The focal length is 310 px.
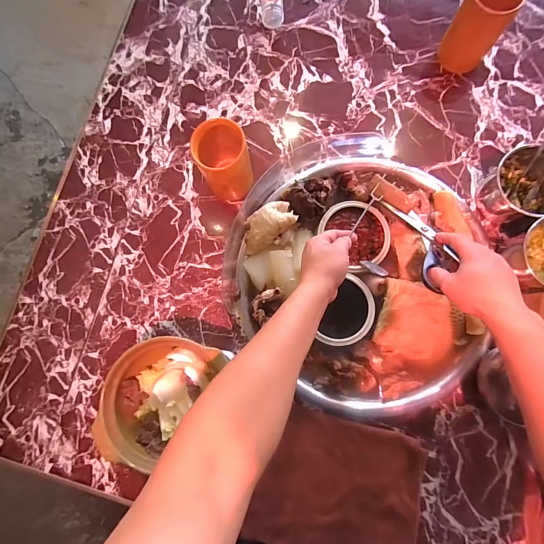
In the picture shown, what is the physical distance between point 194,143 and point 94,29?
1.858 m

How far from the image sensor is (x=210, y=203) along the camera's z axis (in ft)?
1.925

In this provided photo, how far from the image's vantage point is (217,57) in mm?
638

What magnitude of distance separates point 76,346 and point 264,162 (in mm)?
480

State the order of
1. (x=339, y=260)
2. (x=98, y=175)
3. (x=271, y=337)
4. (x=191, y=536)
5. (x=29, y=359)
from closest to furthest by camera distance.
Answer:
(x=191, y=536) → (x=271, y=337) → (x=339, y=260) → (x=29, y=359) → (x=98, y=175)

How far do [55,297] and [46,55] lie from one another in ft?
6.030

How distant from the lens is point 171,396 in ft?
1.468

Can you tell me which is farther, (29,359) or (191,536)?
(29,359)

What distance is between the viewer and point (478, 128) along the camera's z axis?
582 millimetres

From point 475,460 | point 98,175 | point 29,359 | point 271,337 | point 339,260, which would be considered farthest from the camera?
point 98,175

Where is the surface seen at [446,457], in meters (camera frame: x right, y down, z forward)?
(0.277, 0.295, 0.495)

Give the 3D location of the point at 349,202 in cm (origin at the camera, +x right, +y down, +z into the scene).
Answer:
(13.6, -12.2, 54.6)

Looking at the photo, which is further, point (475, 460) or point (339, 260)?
point (475, 460)

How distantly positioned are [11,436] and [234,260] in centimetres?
48.4

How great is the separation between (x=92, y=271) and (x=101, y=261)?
24 mm

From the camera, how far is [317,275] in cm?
41.7

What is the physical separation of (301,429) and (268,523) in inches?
5.58

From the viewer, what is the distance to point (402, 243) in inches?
20.88

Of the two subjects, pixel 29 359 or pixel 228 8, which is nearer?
pixel 29 359

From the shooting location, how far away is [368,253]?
1.791 feet

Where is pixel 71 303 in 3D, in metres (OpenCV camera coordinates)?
(-0.365, 0.057, 0.567)

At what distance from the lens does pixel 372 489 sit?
1.591 feet

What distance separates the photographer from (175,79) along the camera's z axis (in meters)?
0.635
